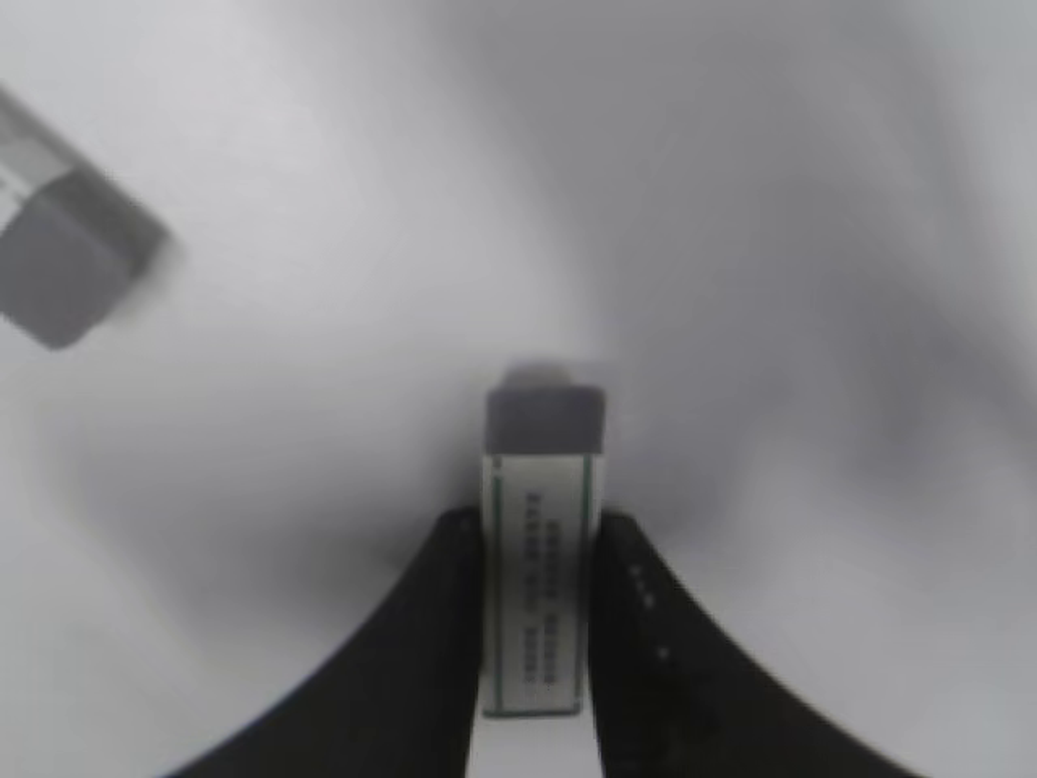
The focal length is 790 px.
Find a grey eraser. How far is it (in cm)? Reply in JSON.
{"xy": [76, 243], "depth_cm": 9.4}
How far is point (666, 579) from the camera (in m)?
0.096
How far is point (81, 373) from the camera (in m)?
0.105
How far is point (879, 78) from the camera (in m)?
0.098
